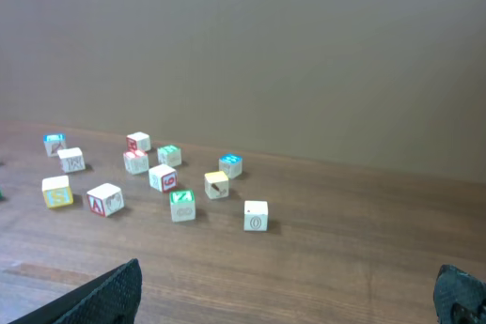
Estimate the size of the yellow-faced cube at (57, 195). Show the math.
True size ≈ 4.0 cm
Endpoints: (53, 177), (60, 206)
Apparent size = √((60 − 53)² + (206 − 177)²) = 30 px
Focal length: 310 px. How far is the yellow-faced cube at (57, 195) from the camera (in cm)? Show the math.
Distance = focal length × true size / apparent size = 310 × 4.0 / 30 = 41.3 cm
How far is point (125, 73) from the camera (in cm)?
60.6
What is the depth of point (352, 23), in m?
0.520
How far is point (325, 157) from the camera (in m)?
0.634
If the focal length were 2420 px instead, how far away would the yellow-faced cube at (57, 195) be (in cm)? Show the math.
Distance = focal length × true size / apparent size = 2420 × 4.0 / 30 = 322.7 cm
